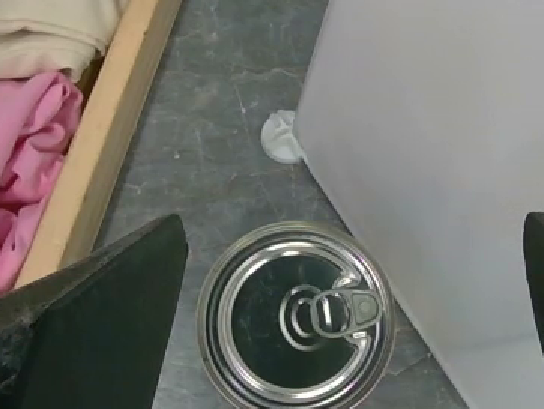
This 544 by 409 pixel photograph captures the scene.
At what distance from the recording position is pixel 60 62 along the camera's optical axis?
33.3cm

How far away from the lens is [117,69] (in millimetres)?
342

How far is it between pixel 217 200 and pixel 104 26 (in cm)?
12.2

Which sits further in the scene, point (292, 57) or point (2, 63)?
point (292, 57)

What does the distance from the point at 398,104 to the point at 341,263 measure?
0.249 ft

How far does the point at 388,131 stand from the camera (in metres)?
0.258

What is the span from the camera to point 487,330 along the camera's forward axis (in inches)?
10.79

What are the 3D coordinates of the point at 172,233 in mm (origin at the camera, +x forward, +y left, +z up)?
(145, 23, -7)

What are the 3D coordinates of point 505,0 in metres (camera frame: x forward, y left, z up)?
(0.154, -0.066, 0.057)

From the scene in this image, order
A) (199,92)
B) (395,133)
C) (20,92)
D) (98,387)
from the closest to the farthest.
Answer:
1. (98,387)
2. (395,133)
3. (20,92)
4. (199,92)

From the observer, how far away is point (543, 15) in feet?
0.474

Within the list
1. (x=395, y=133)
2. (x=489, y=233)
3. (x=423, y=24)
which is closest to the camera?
(x=423, y=24)

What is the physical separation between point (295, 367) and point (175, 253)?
0.123 metres

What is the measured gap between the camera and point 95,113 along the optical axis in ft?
1.095

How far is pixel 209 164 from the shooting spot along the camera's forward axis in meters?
0.384

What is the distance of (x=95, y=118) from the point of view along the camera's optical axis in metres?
0.333

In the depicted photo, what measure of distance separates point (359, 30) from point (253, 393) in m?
0.154

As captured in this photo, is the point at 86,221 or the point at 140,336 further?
the point at 86,221

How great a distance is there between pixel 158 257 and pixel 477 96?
0.383 feet

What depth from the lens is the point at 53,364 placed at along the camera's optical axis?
94mm

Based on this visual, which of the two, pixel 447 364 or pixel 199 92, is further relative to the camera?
pixel 199 92

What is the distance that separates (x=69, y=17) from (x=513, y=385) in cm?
30.4

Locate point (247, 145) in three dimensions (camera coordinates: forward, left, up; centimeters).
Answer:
(39.0, 1.5, 3.9)
